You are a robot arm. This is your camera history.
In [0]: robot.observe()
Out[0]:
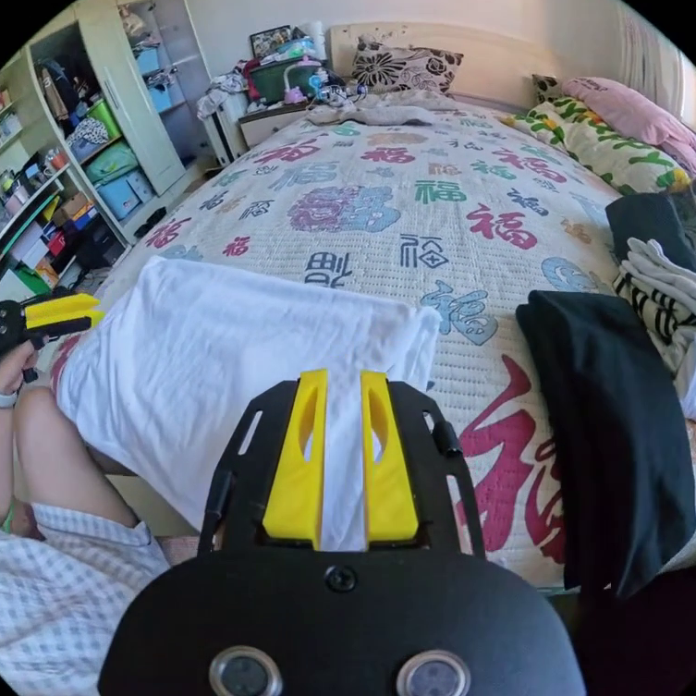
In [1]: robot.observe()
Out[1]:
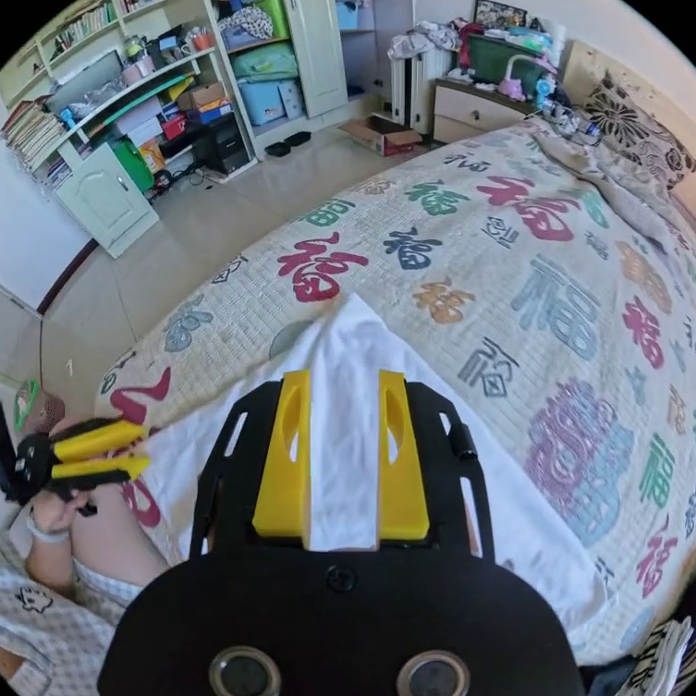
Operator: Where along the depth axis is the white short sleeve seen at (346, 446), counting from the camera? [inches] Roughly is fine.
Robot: 10 inches
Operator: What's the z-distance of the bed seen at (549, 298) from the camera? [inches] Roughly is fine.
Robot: 12 inches
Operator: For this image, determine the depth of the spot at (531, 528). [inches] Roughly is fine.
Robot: 7 inches
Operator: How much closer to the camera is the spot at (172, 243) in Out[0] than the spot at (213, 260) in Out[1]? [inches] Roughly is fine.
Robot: 23 inches
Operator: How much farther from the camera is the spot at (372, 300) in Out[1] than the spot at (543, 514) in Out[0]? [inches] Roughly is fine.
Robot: 7 inches
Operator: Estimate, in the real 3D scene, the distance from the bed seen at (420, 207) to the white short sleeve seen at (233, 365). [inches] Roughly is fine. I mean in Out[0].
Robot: 14 inches
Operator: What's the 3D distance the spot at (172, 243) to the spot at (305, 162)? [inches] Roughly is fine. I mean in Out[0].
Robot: 14 inches
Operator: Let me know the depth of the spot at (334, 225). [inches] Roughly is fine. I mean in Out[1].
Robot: 15 inches
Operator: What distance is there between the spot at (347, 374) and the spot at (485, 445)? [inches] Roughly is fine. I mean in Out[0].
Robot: 5 inches
